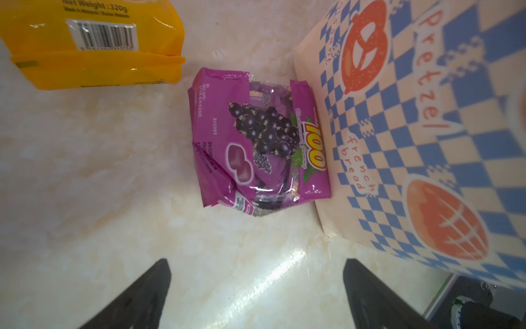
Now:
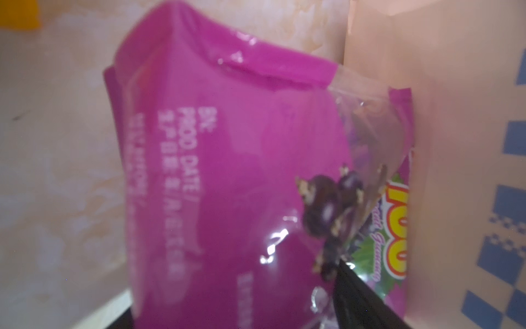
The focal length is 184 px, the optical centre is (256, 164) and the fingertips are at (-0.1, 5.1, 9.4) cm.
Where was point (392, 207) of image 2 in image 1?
[308, 134]
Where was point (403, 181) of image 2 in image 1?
[312, 122]
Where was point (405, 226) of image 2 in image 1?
[318, 144]
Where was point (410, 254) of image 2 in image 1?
[326, 159]
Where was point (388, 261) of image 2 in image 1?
[310, 159]
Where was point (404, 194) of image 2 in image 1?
[315, 129]
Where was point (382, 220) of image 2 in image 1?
[304, 139]
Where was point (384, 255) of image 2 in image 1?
[307, 156]
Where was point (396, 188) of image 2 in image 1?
[309, 125]
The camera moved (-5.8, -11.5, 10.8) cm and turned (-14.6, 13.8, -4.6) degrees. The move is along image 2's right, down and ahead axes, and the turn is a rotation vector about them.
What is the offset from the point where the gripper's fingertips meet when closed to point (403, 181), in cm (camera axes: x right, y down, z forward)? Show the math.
In image 1: (312, 122)
Lens distortion: small
With the camera's turn undone = (312, 122) rotated by (14.6, -13.8, 4.6) degrees = (274, 75)
Shift in x = 274 - 403 = -129 px
Pixels from centre = 274 - 256 = 18 px
Depth = (focal length * move right - pixels from centre * move ahead) / shift = (184 * (-5.8) - 18 * 10.8) / (-129) = (-1067.2 - 194.4) / (-129) = -1261.6 / (-129) = 9.8 cm
Right of the camera = (x - centre x) * depth / focal length = (403 - 256) * 9.8 / 184 = 7.8 cm
Down from the camera = (y - centre y) * depth / focal length = (181 - 164) * 9.8 / 184 = 0.9 cm
From the fingertips = (right, down, depth) - fingertips = (7.8, 0.9, 9.8) - (-0.1, 5.1, 9.4) = (7.9, -4.2, 0.4) cm
Between the fingers? no
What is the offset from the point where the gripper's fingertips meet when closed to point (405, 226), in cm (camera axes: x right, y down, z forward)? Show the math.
In image 1: (318, 144)
Lens distortion: small
With the camera's turn undone = (318, 144) rotated by (14.6, -13.8, 4.6) degrees = (277, 100)
Shift in x = 277 - 405 = -128 px
Pixels from centre = 277 - 256 = 21 px
Depth = (focal length * move right - pixels from centre * move ahead) / shift = (184 * (-5.8) - 21 * 10.8) / (-128) = (-1067.2 - 226.8) / (-128) = -1294 / (-128) = 10.1 cm
Right of the camera ~ 8.2 cm
Down from the camera ~ 3.2 cm
From the fingertips = (right, down, depth) - fingertips = (8.2, 3.2, 10.1) - (-0.1, 5.1, 9.4) = (8.3, -1.9, 0.7) cm
Between the fingers? no
